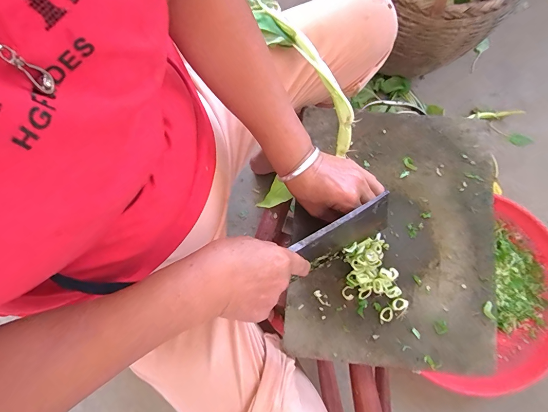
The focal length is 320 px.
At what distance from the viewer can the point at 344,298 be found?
42.9cm

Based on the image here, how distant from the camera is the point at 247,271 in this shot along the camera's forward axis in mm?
295

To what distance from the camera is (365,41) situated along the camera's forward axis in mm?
448

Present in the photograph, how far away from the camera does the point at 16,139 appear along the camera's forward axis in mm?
144

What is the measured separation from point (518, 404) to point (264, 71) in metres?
0.974

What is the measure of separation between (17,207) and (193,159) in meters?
0.198

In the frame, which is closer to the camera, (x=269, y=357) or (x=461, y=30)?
(x=269, y=357)

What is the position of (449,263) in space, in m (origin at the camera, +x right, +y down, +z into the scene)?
(0.240, 0.079, 0.439)

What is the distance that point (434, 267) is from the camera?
438 millimetres

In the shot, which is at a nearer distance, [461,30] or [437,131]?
[437,131]

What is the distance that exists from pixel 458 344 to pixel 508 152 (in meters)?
0.706

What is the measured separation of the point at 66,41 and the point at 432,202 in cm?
45.3

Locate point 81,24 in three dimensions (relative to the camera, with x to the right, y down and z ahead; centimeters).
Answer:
(-9.9, -9.3, 16.1)

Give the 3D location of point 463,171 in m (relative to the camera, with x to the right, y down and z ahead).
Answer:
(0.275, -0.051, 0.465)

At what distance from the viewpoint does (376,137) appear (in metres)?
0.478

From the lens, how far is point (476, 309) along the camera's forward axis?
42.7 centimetres

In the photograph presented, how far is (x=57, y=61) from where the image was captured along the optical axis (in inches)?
6.31

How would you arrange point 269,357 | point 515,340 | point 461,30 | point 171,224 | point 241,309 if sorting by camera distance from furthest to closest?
point 515,340
point 461,30
point 269,357
point 171,224
point 241,309

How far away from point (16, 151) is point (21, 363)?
0.158 metres

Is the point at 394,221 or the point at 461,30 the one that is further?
the point at 461,30

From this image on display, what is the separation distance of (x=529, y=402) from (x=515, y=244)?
378 millimetres

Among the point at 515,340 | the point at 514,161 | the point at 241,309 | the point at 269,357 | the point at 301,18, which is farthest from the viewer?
the point at 514,161

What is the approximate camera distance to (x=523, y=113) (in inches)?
34.75
